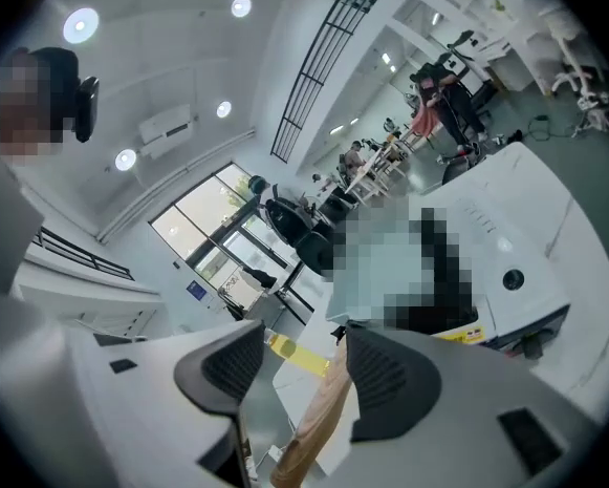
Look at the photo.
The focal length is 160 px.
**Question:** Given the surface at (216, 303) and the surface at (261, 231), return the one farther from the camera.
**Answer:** The surface at (261, 231).

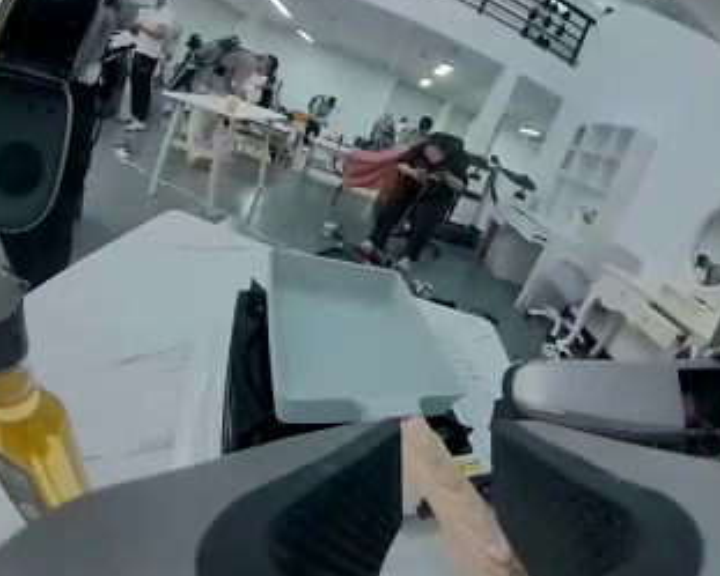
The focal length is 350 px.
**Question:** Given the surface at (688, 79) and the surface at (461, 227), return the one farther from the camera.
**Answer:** The surface at (461, 227).

